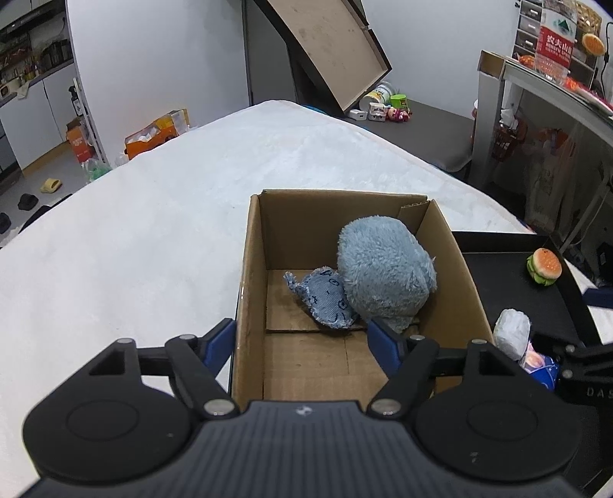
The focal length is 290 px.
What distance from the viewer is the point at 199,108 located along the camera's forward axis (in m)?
1.332

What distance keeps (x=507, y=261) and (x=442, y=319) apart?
19.5cm

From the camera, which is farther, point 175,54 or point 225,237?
point 175,54

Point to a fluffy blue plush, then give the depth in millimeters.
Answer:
(383, 268), 195 millimeters

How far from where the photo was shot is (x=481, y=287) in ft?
0.919

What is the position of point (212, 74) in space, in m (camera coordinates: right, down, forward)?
(-0.487, -0.975, 1.264)

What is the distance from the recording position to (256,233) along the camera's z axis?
0.704 ft

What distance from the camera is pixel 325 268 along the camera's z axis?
0.271 m

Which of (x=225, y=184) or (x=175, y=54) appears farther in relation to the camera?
(x=175, y=54)

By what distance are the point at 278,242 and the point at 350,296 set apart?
0.085 meters

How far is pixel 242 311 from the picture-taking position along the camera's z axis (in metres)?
0.150

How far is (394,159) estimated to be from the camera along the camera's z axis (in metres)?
0.447

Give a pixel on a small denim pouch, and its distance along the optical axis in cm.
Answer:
[326,301], 23.5 cm

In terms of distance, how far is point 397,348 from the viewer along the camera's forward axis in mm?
104

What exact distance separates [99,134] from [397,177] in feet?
4.508

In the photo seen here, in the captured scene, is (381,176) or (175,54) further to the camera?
(175,54)

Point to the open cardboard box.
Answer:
(253, 268)

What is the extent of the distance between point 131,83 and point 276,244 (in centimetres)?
135.4

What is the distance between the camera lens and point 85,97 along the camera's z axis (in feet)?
2.882

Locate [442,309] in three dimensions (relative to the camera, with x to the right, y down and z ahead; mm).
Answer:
(109, 42, 202)
